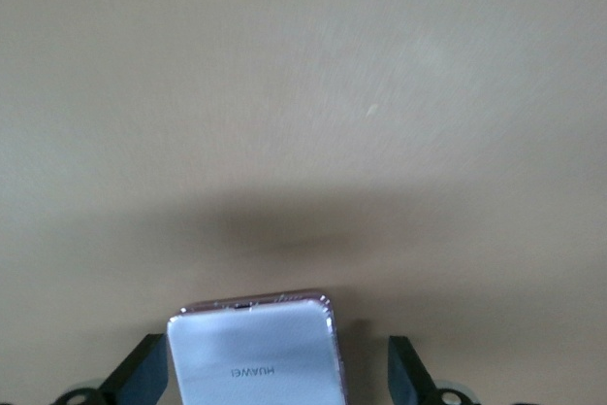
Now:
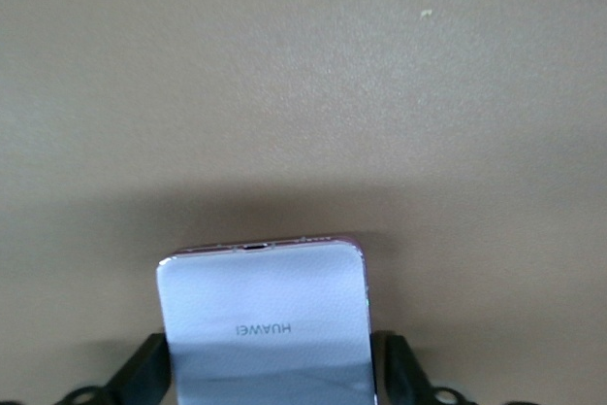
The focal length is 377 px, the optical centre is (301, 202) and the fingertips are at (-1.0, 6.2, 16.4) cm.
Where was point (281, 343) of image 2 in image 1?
[267, 383]
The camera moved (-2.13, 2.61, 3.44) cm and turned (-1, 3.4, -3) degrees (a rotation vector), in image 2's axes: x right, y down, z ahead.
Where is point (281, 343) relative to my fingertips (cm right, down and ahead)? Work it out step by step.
In image 1: (267, 383)
Lens distortion: small
Corrected for the turn = (267, 383) rotated by (1, -3.4, 3) degrees = (235, 374)
Disparity in x = 235 - 281 = -46 px
Pixels from centre = 235 - 301 = -66 px
Depth = (focal length * move right - pixels from centre * move ahead) / disparity = (377 * (-2.13) - (-66) * 3.44) / (-46) = (-803.01 - (-227.04)) / (-46) = -575.97 / (-46) = 12.5 cm
Right of the camera = (x - centre x) * depth / focal length = (281 - 301) * 12.5 / 377 = -0.7 cm
Down from the camera = (y - centre y) * depth / focal length = (343 - 202) * 12.5 / 377 = 4.7 cm
From the fingertips = (right, down, depth) - fingertips = (-0.7, 4.7, 12.5) - (-1.0, 6.2, 16.4) = (0.3, -1.5, -3.9) cm
Would the fingertips close on that exact spot? no
